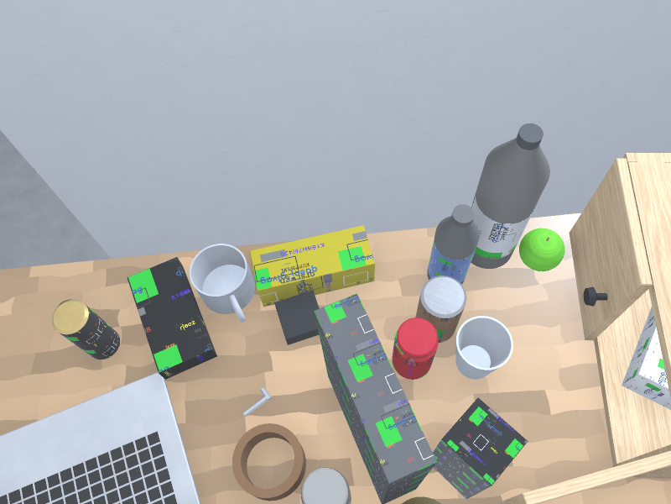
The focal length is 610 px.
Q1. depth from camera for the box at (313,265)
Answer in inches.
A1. 37.8 inches from the camera.

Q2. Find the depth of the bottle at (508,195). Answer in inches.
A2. Close to 32.1 inches.

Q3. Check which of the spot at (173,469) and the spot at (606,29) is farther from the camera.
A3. I think the spot at (606,29).

